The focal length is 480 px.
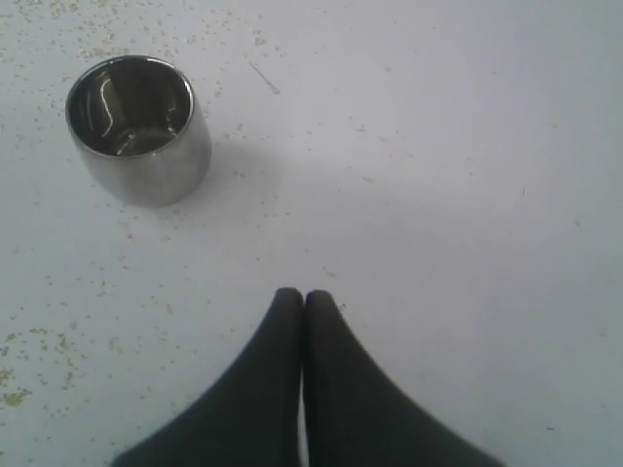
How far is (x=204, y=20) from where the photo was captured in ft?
1.35

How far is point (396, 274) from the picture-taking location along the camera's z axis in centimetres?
32.3

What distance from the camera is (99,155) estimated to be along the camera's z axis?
258 mm

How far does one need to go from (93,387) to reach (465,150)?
301mm

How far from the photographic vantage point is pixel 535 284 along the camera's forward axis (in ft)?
1.07

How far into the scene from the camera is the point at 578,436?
287 millimetres

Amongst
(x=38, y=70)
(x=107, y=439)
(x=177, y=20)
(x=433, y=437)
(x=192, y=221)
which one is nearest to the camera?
(x=433, y=437)

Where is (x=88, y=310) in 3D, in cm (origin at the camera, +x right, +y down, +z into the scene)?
(-13.8, 6.0, 30.0)

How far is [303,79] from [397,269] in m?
0.17

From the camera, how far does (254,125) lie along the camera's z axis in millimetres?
368

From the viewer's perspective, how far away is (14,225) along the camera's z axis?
318 mm

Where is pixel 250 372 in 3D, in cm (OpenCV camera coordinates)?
(-1.0, 2.7, 8.3)

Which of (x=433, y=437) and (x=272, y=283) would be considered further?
(x=272, y=283)

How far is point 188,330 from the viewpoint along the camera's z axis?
0.981 ft

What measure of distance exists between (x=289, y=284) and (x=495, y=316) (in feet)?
0.45

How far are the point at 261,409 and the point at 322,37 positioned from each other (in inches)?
15.16

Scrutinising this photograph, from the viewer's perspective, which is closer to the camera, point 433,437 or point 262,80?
point 433,437

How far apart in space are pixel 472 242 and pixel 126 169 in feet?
0.76

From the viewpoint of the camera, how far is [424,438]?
0.06m

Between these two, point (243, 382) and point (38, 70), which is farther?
point (38, 70)

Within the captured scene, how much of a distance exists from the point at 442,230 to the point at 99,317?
0.23 meters

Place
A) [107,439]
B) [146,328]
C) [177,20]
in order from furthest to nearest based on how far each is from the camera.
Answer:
[177,20] > [146,328] > [107,439]

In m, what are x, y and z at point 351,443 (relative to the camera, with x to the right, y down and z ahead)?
(0.005, 0.029, 0.061)
